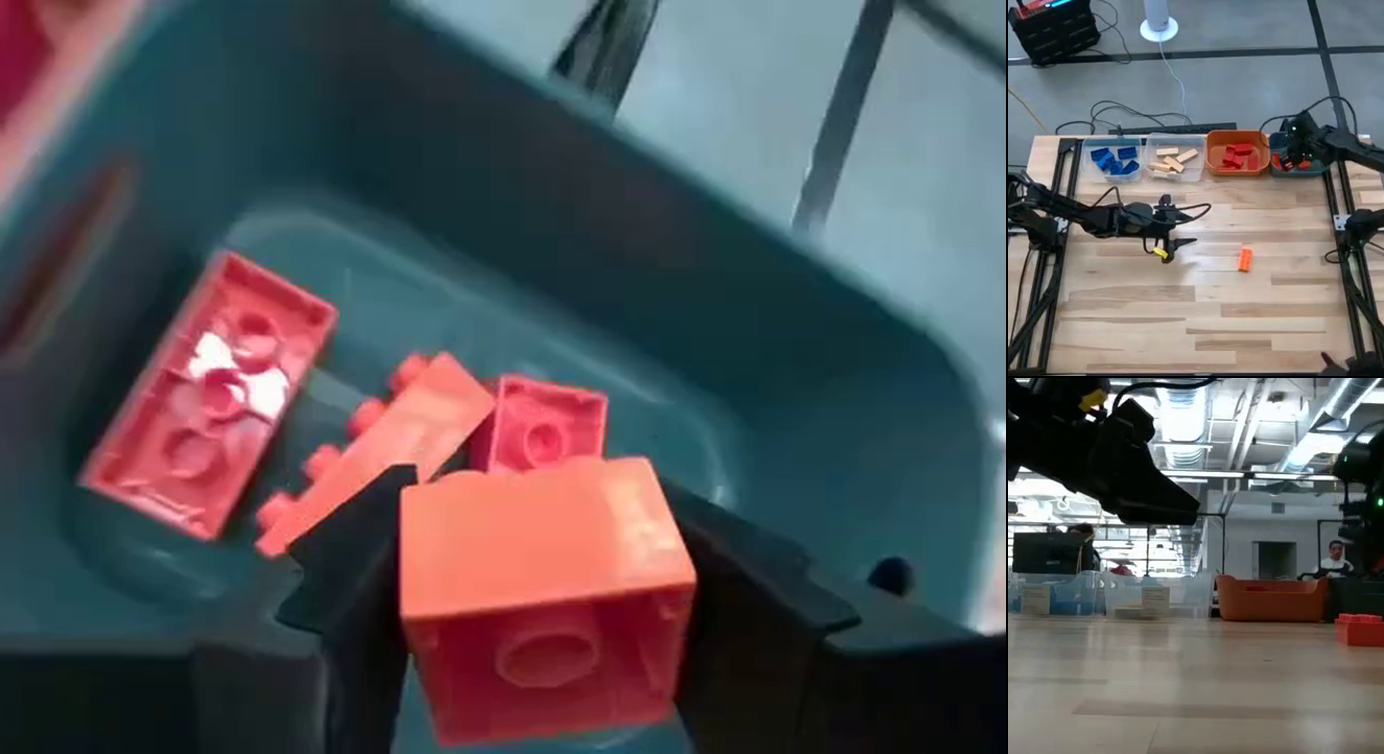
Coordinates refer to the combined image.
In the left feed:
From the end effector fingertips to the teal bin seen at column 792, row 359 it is 5 inches.
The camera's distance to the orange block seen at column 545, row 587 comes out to 3 inches.
